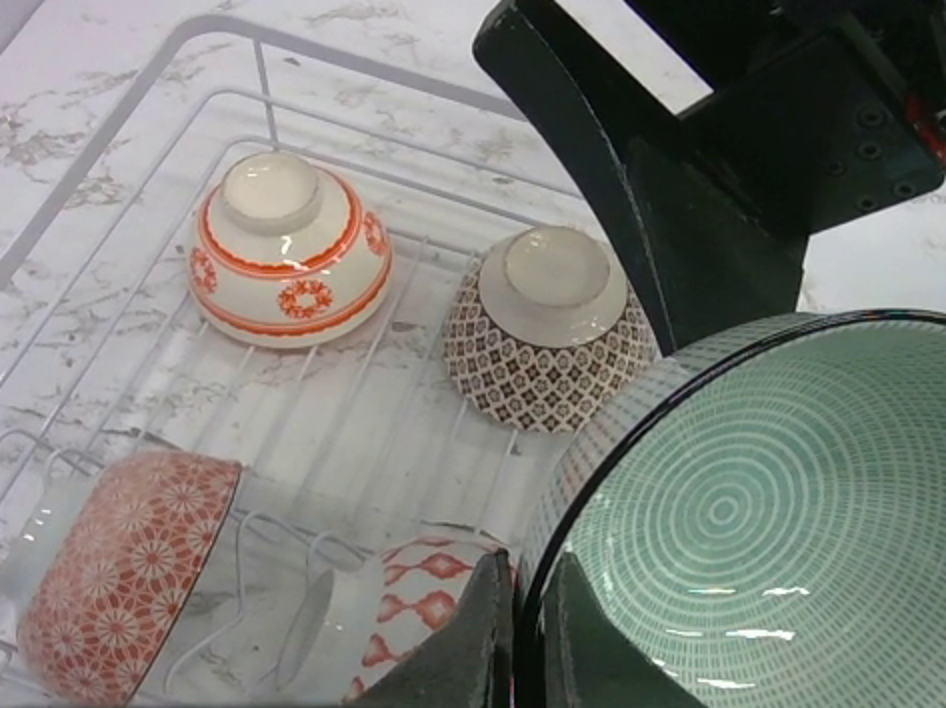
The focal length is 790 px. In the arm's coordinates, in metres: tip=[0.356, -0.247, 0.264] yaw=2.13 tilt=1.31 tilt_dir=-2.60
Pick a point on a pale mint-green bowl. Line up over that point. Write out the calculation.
Pale mint-green bowl: pixel (831, 539)
Spot straight below the gripper: (532, 570)
Gap right in the picture ≈ 0.068 m
Gap up in the picture ≈ 0.014 m
Picture right, in the arm's axes = (cos(yaw), sin(yaw)) = (cos(2.13), sin(2.13)) = (-0.531, 0.848)
Picture up, in the arm's axes = (-sin(yaw), cos(yaw)) = (-0.848, -0.531)
Move = gap right * picture right + gap up * picture up = 0.068 * (-0.531, 0.848) + 0.014 * (-0.848, -0.531) = (-0.048, 0.050) m
Target = tip + move = (0.356, -0.247) + (-0.048, 0.050) = (0.308, -0.197) m
Length of the move = sqrt((-0.048)^2 + 0.050^2) = 0.069 m
Lined up to begin with (within 0.02 m)? 0.069 >= 0.02, so no
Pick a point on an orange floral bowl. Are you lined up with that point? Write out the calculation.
Orange floral bowl: pixel (287, 255)
Spot straight below the gripper: (532, 570)
Gap right in the picture ≈ -0.117 m
Gap up in the picture ≈ 0.218 m
Picture right, in the arm's axes = (cos(yaw), sin(yaw)) = (cos(2.13), sin(2.13)) = (-0.531, 0.848)
Picture up, in the arm's axes = (-sin(yaw), cos(yaw)) = (-0.848, -0.531)
Move = gap right * picture right + gap up * picture up = -0.117 * (-0.531, 0.848) + 0.218 * (-0.848, -0.531) = (-0.123, -0.215) m
Target = tip + move = (0.356, -0.247) + (-0.123, -0.215) = (0.233, -0.462) m
Length of the move = sqrt((-0.123)^2 + (-0.215)^2) = 0.248 m
Lined up (within 0.02 m)? 0.248 >= 0.02, so no
